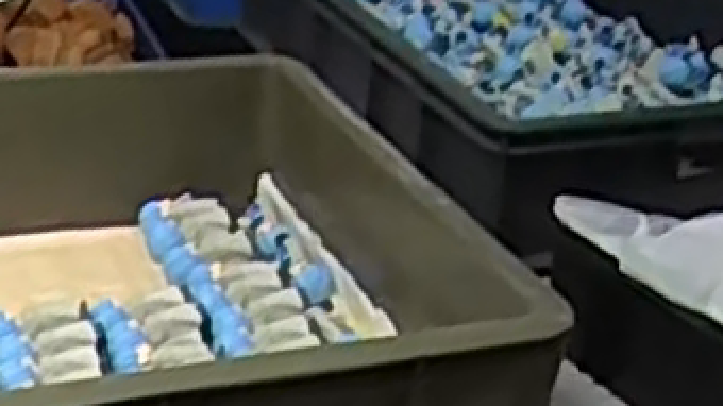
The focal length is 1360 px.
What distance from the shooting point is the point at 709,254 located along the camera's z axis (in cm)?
72.7

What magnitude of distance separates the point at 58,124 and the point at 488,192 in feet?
0.932

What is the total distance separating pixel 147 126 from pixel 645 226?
33.5 cm

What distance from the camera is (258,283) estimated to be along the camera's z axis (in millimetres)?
842

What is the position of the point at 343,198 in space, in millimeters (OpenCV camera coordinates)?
(-11, -3, 871)

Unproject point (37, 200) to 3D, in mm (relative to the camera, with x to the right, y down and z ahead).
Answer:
(-213, -1, 910)

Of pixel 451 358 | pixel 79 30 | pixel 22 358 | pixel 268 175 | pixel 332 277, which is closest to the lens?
pixel 451 358

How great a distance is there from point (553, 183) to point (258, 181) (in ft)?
0.672

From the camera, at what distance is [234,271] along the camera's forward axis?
0.854 meters

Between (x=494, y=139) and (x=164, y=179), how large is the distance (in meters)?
0.227

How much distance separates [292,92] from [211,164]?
80 mm

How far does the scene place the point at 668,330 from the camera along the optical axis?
2.367 feet

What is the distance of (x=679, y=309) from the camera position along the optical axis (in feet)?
2.318

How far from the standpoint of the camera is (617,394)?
779 millimetres

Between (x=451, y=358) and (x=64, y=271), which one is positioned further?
(x=64, y=271)

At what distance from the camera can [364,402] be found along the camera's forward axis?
2.121 feet

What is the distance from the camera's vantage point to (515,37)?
1164 millimetres

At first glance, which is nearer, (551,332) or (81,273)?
(551,332)

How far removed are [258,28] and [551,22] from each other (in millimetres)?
259

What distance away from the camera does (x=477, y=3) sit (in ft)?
4.031

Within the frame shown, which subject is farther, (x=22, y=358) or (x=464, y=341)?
(x=22, y=358)

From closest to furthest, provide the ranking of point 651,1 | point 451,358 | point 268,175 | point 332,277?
point 451,358, point 332,277, point 268,175, point 651,1

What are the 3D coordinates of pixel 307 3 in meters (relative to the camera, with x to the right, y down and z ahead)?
(-0.044, -0.164, 1.128)
